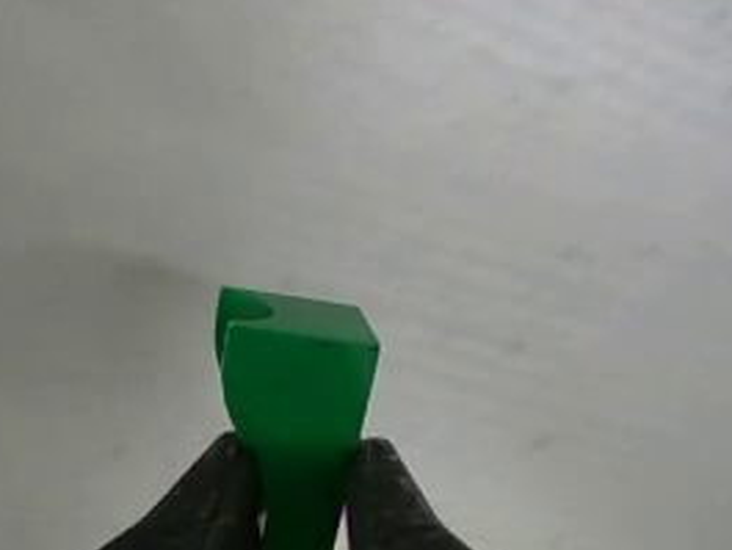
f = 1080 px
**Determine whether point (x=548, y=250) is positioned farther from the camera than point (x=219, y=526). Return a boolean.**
true

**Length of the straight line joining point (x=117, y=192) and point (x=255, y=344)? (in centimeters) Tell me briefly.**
Approximately 6.0 cm.

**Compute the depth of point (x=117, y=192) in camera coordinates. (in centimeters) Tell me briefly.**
17.8 cm or so.

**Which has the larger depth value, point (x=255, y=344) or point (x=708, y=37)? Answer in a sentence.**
Point (x=708, y=37) is deeper.

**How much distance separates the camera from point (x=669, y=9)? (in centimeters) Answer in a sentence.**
It's 19.2 cm away.

